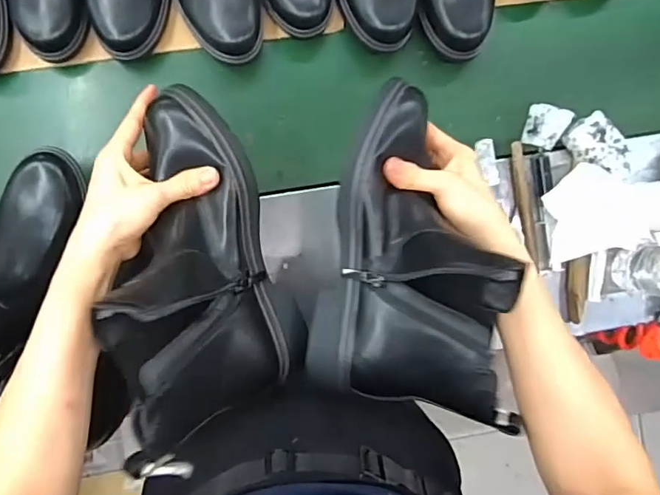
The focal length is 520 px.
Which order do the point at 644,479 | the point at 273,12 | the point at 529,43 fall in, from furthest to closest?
the point at 529,43, the point at 273,12, the point at 644,479

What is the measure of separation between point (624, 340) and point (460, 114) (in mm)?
402

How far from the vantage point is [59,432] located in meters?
0.350

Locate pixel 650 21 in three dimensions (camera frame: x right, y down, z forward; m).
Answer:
(0.424, -0.301, 0.714)

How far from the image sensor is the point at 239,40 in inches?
23.36

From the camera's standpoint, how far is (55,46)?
56.8cm

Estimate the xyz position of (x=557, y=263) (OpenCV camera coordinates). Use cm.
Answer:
(27.9, 2.0, 65.3)

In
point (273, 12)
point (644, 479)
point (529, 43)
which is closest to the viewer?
point (644, 479)

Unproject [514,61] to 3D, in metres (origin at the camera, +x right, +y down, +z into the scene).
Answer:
(0.233, -0.236, 0.672)

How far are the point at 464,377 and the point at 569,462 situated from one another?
0.090 metres

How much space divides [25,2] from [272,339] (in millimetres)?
475

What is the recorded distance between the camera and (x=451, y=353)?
41.3 centimetres

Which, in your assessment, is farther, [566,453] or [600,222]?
[600,222]

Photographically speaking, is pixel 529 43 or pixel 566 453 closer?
pixel 566 453

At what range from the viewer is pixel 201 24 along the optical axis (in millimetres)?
599

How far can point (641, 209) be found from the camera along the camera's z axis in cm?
61.3

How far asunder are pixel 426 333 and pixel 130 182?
0.269 m

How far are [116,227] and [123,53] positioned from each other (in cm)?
30.5

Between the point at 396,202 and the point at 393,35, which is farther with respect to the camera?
the point at 393,35

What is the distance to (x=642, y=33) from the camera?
2.327 ft

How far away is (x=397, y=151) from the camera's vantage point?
0.439 m

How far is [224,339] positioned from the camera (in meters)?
0.407

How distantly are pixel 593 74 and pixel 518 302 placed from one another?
41.2 cm
